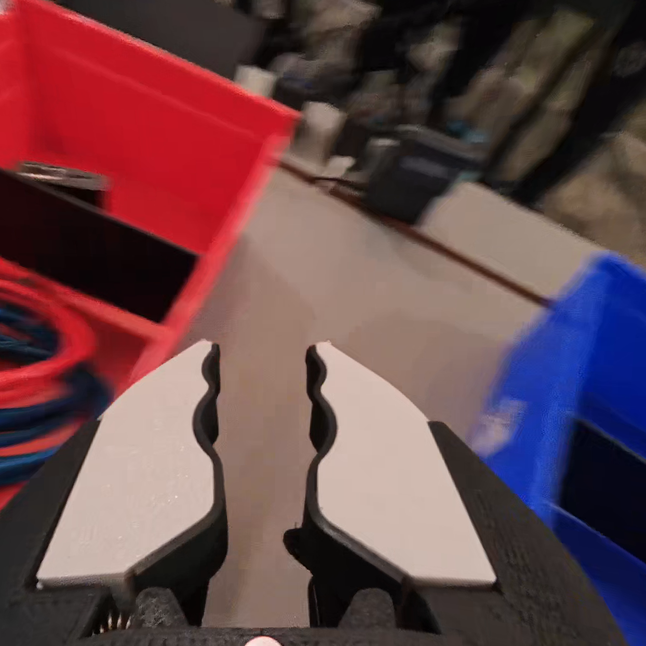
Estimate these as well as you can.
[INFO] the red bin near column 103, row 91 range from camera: 32 cm
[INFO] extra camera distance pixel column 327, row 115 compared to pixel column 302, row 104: 9 cm
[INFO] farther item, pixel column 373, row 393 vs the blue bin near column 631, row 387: The blue bin near column 631, row 387
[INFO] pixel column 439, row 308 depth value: 41 cm
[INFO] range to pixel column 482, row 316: 43 cm
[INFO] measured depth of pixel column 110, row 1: 51 cm
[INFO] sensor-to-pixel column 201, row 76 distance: 30 cm
